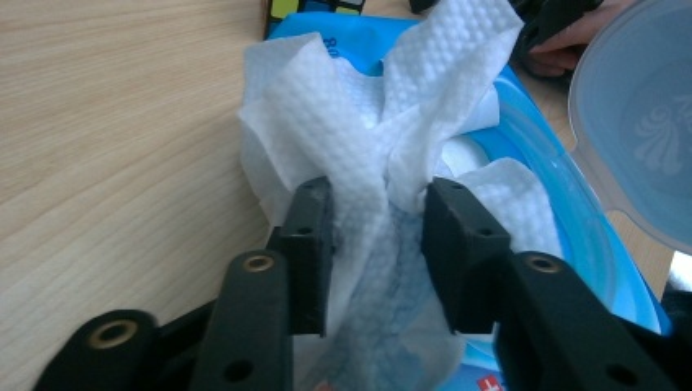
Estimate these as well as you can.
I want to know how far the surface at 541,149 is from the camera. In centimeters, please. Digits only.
14.3
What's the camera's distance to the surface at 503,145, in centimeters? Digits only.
14.0
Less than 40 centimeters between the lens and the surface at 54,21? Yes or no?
yes
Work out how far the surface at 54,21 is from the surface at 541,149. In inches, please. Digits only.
9.8
